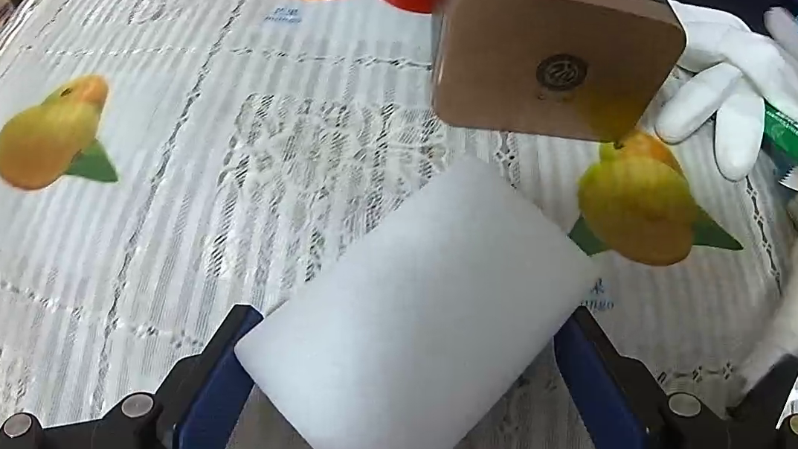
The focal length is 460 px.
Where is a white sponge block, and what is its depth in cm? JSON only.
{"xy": [418, 330], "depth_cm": 9.4}
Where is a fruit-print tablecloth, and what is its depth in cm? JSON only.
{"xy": [120, 92], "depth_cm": 16.4}
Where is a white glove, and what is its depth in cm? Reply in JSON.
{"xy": [730, 92], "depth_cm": 17.2}
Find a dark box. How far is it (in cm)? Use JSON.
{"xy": [552, 3], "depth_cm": 12.0}
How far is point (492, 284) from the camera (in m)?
0.099
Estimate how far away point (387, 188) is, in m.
0.150
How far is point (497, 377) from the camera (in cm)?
9.1
